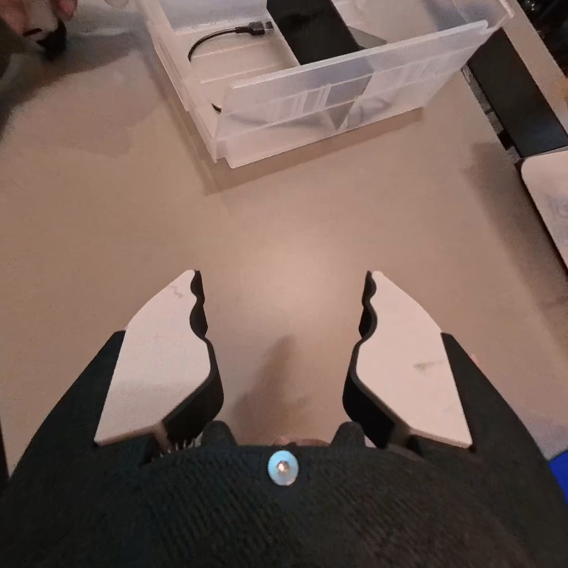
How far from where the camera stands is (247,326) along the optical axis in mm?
238

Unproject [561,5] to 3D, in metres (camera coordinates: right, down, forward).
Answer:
(1.497, -1.505, 1.429)

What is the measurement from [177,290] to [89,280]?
173mm

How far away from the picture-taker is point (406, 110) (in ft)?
1.057

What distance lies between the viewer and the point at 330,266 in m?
0.266

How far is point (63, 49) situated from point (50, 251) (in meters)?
0.220

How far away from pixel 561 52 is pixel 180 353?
2582 millimetres

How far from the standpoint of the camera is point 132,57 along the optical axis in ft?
0.933

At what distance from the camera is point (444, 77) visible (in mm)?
287

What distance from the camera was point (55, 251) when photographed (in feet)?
0.743

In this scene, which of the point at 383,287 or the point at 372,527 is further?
the point at 383,287

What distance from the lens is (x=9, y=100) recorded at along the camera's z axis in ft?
0.823

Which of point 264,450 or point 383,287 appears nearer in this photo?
point 264,450

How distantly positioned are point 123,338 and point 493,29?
1.290 feet

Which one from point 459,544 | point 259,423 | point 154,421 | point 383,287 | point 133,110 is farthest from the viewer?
point 133,110

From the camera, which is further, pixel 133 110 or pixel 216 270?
pixel 133 110

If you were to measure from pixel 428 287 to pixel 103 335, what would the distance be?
313 mm

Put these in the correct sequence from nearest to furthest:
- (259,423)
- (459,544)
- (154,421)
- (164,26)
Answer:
(459,544) → (154,421) → (259,423) → (164,26)

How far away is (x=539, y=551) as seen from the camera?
0.043 metres

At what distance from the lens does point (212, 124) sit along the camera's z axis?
0.735 feet

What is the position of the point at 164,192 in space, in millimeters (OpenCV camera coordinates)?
(-117, -89, 256)

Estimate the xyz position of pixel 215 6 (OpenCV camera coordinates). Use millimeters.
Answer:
(-77, -312, 296)

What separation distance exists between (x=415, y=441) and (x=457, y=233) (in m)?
0.308
